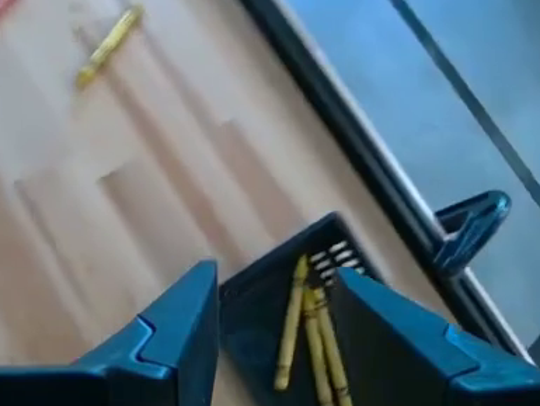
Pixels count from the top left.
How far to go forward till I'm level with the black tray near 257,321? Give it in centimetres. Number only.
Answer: 17.0
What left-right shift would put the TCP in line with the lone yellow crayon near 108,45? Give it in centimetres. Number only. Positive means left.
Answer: 11.3
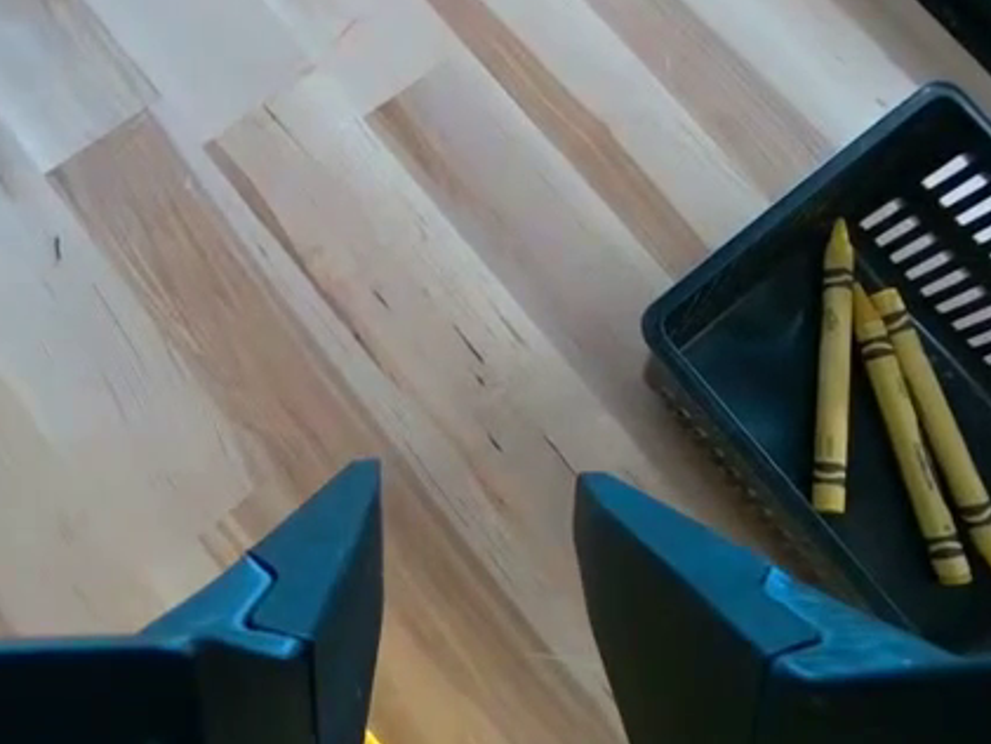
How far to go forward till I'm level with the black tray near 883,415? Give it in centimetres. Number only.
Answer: 11.5
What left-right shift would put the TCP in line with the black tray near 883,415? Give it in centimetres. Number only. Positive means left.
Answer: -12.7
